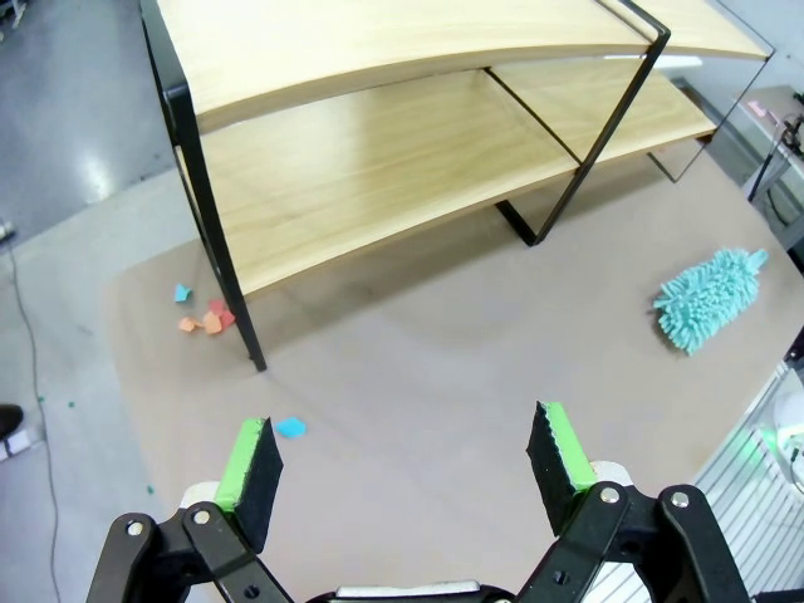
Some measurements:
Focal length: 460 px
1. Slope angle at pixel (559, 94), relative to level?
0 degrees
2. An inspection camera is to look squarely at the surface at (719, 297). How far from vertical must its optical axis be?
6 degrees
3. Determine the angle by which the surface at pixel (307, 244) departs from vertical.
90 degrees
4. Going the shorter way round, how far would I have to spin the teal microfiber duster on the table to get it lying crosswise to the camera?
26 degrees
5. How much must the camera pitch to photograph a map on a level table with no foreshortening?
29 degrees
